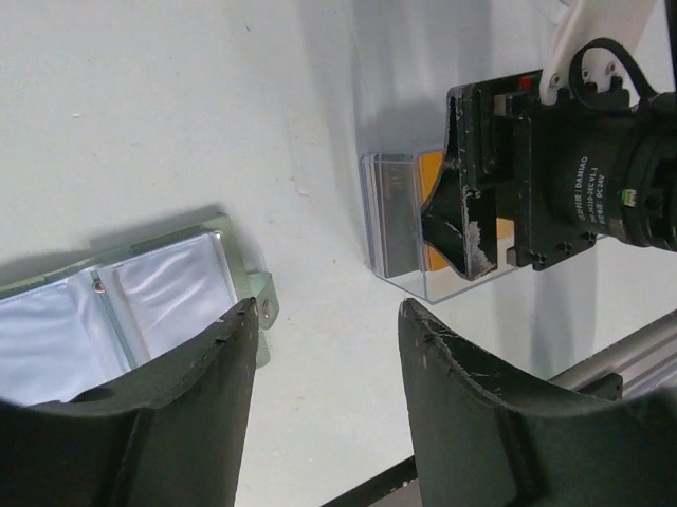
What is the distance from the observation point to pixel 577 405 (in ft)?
0.215

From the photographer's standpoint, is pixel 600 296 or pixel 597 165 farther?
pixel 600 296

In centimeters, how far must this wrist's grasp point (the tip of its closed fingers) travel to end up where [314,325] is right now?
17.5

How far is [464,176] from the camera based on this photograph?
8.95 inches

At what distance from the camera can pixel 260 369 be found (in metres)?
0.306

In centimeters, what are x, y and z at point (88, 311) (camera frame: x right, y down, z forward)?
(-13.3, 3.1, 23.8)

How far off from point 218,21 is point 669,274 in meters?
0.567

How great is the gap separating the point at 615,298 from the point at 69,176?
0.523m

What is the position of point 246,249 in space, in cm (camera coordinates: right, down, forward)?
(-5.8, -0.2, 28.5)

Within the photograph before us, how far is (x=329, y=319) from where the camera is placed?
325 mm

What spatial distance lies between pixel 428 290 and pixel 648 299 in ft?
1.227

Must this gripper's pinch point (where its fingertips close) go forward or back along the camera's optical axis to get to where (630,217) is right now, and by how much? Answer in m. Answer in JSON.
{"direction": "forward", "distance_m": 0.038}

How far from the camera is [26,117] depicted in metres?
0.218

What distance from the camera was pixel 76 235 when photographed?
0.238 meters

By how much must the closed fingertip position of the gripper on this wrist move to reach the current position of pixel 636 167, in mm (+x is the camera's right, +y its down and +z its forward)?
(123, -54, 33)

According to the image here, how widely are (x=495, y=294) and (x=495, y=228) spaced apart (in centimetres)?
17.7

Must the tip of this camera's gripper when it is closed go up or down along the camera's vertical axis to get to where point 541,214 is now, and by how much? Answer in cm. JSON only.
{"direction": "up", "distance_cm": 3.8}

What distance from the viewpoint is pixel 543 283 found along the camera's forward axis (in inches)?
17.09

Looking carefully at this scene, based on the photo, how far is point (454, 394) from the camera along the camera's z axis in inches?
3.20

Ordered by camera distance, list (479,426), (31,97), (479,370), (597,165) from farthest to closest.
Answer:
(31,97)
(597,165)
(479,370)
(479,426)

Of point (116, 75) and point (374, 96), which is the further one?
point (374, 96)

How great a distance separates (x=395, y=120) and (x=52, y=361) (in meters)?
0.257

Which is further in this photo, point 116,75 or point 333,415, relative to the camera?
point 333,415

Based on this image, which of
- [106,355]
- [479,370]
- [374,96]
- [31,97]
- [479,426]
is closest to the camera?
[479,426]

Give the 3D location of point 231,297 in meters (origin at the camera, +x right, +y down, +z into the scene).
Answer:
(-0.066, 0.027, 0.278)

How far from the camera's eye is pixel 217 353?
3.84 inches

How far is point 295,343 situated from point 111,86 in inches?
7.57
